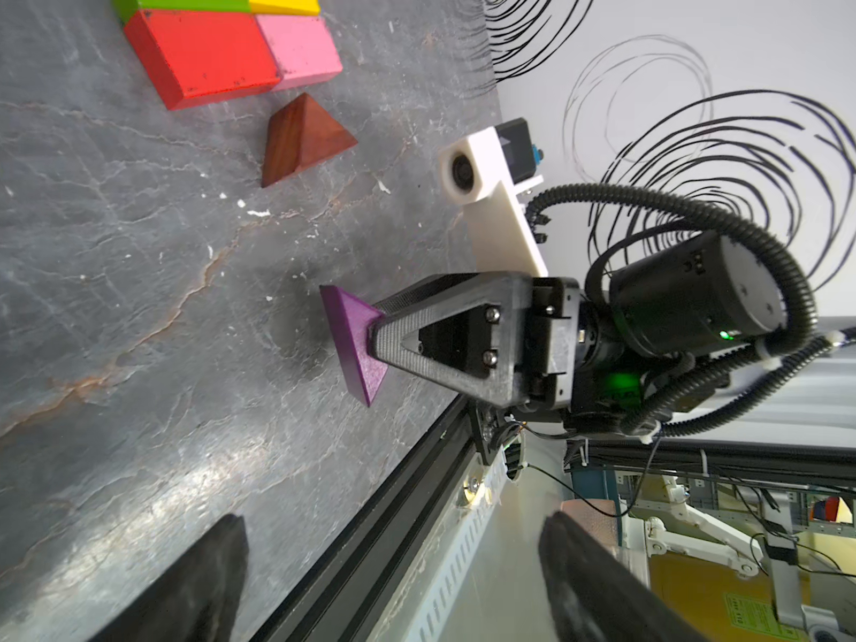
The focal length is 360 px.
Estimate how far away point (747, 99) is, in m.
0.484
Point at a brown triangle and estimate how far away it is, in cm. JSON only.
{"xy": [307, 137], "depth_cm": 17.7}
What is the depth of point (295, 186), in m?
0.207
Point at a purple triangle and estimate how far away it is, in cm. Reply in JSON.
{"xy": [350, 315], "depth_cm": 16.2}
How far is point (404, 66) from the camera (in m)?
0.333
